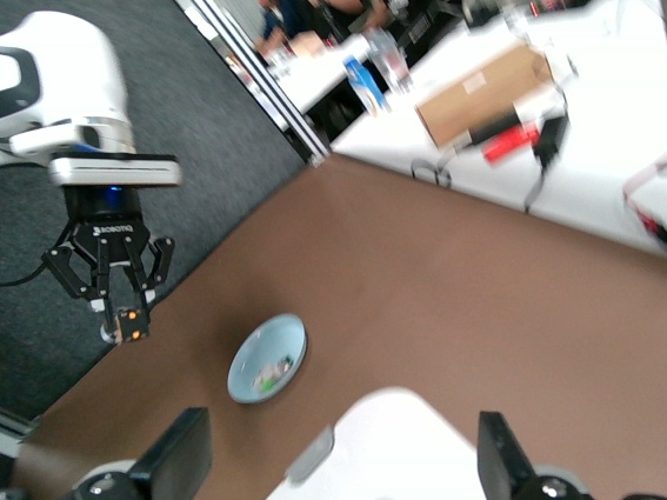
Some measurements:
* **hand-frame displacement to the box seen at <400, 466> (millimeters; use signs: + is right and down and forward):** 32, 158, 228
